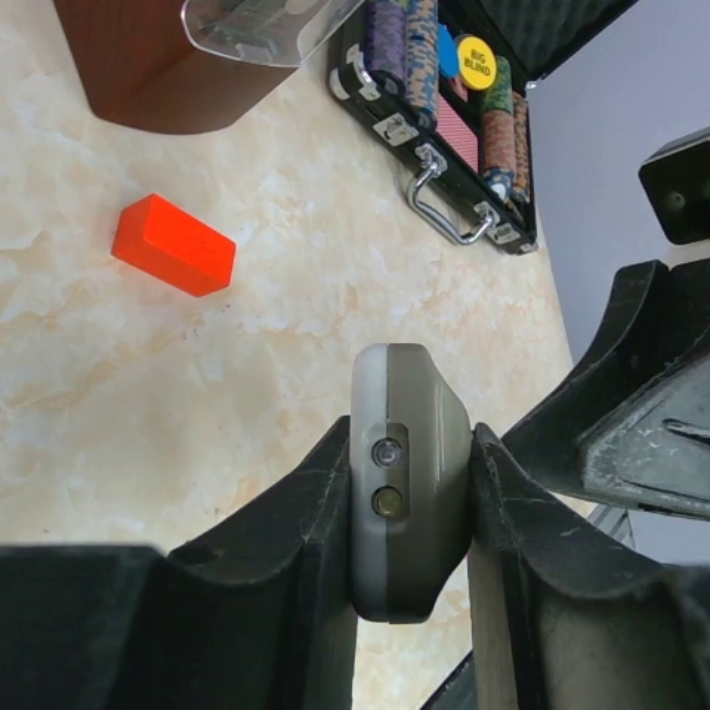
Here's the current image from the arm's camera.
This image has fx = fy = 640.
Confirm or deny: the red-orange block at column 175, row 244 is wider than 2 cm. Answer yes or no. yes
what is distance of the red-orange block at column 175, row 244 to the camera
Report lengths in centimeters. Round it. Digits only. 29
